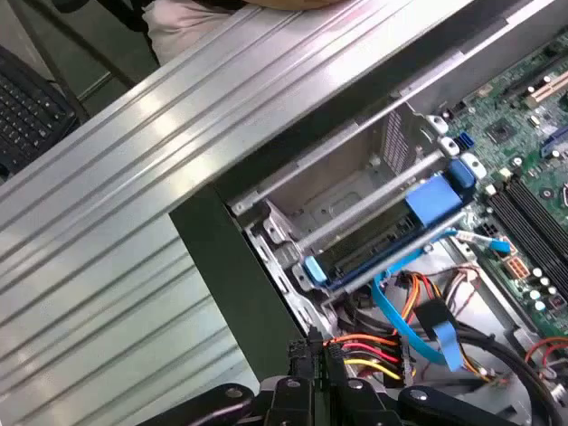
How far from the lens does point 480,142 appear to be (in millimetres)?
352

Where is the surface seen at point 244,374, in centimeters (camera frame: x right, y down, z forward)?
(-4.2, 17.2, 37.7)

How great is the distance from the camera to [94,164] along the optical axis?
473 mm

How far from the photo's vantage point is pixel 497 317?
0.327m

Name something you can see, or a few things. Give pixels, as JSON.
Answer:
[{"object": "disk", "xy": [377, 256]}, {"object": "wire plug", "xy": [393, 362]}]

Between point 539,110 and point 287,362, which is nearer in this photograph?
point 287,362

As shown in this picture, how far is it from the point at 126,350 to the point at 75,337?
0.070 meters

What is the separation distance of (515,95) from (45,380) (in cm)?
61.5

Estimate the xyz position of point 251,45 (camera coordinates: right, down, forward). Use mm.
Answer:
(-41, -212, 454)

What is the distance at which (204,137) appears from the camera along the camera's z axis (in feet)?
1.456

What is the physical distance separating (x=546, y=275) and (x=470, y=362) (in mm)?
109

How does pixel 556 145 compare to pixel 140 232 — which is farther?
pixel 140 232

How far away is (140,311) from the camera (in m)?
0.419

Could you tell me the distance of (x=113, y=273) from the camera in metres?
0.436

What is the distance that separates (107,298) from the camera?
0.432m

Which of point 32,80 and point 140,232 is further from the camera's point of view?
point 32,80

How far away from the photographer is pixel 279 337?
0.206 metres

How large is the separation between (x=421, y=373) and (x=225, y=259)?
21.1 centimetres
